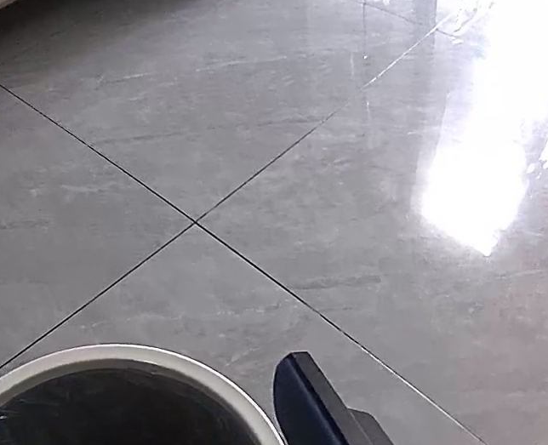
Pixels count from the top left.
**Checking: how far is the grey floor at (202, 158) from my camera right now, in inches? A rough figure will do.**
About 35 inches.

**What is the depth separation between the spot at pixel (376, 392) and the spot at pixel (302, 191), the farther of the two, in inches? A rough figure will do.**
About 9 inches.

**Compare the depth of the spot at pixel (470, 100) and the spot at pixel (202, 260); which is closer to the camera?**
The spot at pixel (202, 260).

